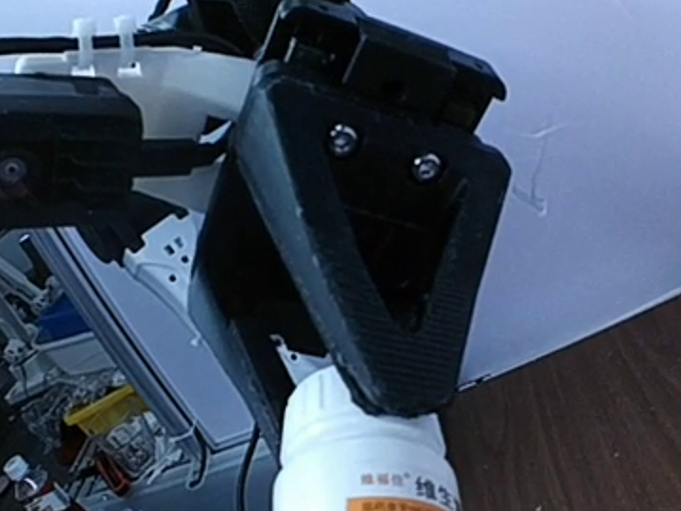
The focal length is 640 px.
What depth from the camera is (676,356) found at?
1.825 feet

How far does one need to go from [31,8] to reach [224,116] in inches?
22.15

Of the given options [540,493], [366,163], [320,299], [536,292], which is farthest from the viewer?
[536,292]

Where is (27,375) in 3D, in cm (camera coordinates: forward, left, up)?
(126.3, 67.8, -25.8)

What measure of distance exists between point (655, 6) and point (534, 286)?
13.14 inches

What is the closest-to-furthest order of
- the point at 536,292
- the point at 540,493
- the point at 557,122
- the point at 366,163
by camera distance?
1. the point at 366,163
2. the point at 540,493
3. the point at 557,122
4. the point at 536,292

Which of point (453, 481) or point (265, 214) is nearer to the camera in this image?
point (453, 481)

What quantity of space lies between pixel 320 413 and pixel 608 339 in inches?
23.63

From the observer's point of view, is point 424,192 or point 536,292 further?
point 536,292

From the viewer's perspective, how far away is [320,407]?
0.11 meters

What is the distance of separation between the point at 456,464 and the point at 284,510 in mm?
531

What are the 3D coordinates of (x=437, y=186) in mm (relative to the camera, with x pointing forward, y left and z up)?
(155, -24, 17)

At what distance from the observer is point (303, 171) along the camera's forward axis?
0.14m

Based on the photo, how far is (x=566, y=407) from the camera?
1.897ft

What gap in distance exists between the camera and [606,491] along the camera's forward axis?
470 mm

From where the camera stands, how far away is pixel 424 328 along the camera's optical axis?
4.85 inches

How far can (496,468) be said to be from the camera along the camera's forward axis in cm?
55.8

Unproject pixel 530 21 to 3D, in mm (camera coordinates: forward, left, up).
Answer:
(586, -186, 231)

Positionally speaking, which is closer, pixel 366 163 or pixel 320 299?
pixel 320 299

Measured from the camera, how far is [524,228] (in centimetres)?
67.1

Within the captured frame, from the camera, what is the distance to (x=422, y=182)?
15.4 cm

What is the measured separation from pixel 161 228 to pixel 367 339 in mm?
396

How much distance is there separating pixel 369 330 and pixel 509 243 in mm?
588
